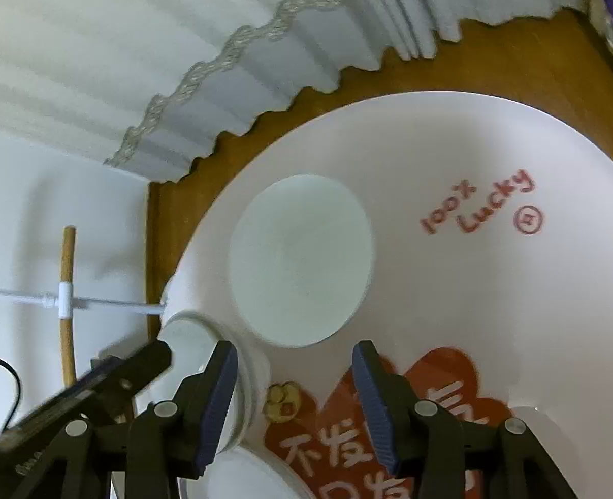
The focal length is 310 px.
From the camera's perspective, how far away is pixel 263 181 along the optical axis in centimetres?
30.8

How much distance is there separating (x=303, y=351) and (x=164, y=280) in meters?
1.470

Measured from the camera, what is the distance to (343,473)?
0.693 feet

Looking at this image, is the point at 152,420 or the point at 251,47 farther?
the point at 251,47

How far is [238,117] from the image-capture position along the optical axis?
48.53 inches

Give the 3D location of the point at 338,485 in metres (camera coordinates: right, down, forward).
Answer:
(0.031, 0.201, 0.210)

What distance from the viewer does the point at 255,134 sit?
1335 mm

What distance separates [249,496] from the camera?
0.236 m

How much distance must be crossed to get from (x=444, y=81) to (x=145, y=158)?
131.7cm

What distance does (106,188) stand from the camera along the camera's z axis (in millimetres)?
1415

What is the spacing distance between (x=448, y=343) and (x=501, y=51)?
1092 mm

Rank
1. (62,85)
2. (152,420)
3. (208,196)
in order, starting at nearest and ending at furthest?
(152,420), (62,85), (208,196)

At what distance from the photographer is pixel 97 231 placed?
1.336 m

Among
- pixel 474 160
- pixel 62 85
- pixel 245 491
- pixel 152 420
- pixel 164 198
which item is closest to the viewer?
pixel 152 420

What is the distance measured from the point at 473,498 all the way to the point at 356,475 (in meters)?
0.101

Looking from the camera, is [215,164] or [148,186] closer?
[215,164]

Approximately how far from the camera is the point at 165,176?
1504 millimetres

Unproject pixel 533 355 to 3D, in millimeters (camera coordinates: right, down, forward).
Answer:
(154, 67, 159)

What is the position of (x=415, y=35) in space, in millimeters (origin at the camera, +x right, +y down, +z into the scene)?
(366, -711, 807)

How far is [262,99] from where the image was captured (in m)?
1.151

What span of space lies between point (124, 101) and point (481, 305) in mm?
1269

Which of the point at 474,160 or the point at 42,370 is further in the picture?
the point at 42,370

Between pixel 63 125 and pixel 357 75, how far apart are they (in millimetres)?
1209
